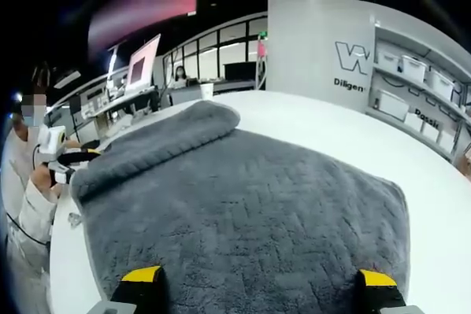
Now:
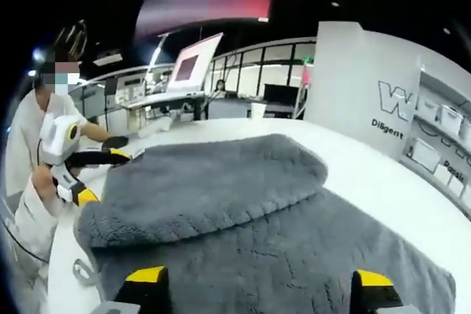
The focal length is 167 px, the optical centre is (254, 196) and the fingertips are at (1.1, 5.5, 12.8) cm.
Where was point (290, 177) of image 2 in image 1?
[208, 127]
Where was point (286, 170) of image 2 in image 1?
[206, 123]
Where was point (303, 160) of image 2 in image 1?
[218, 113]
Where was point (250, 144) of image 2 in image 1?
[183, 114]
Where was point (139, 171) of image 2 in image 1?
[109, 155]
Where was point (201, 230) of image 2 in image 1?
[150, 162]
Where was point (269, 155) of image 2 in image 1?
[195, 117]
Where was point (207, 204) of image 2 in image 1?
[153, 151]
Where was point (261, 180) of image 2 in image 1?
[188, 134]
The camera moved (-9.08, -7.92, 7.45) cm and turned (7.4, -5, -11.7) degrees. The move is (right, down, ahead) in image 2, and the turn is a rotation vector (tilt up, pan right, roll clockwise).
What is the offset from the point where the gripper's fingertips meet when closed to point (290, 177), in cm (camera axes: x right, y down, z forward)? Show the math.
Match in image 1: (208, 127)
Lens distortion: too large to triangulate
Estimated depth ~ 23.8 cm
Right of the camera = (x - centre x) * depth / focal length = (290 - 254) * 23.8 / 167 = 5.1 cm
Down from the camera = (y - centre y) * depth / focal length = (177 - 196) * 23.8 / 167 = -2.7 cm
Offset = (right, down, depth) - fingertips = (5.1, -2.7, 23.8) - (1.1, 5.5, 12.8) = (4.0, -8.2, 11.0) cm
Would the fingertips close on that exact spot? no
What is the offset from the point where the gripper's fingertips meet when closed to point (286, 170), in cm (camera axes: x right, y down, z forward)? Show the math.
Match in image 1: (206, 123)
Lens distortion: too large to triangulate
Estimated depth ~ 25.4 cm
Right of the camera = (x - centre x) * depth / focal length = (286 - 254) * 25.4 / 167 = 4.9 cm
Down from the camera = (y - centre y) * depth / focal length = (170 - 196) * 25.4 / 167 = -4.0 cm
Offset = (right, down, depth) - fingertips = (4.9, -4.0, 25.4) - (1.1, 5.5, 12.8) = (3.8, -9.5, 12.6) cm
Would the fingertips close on that exact spot? no
